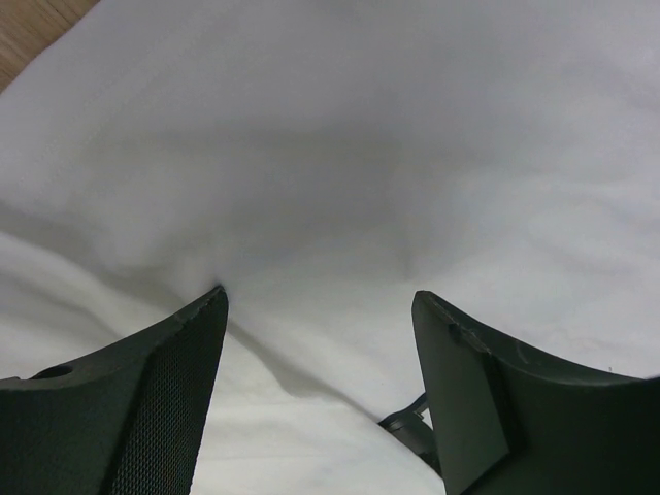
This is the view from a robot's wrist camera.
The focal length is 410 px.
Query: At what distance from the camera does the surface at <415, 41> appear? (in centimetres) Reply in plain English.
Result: Close to 11.7 cm.
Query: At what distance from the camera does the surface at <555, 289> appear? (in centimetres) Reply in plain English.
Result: Close to 17.7 cm.
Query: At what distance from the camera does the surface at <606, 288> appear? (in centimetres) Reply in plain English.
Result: Close to 18.2 cm.
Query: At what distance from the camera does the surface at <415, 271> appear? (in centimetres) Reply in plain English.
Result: Close to 15.9 cm.
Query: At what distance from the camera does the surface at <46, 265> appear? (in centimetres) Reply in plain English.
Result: Close to 13.4 cm.
